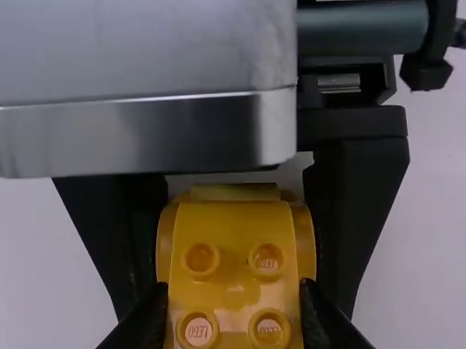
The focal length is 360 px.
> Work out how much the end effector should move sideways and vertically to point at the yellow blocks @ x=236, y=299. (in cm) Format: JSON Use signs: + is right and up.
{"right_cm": 0.1, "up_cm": 0.9}
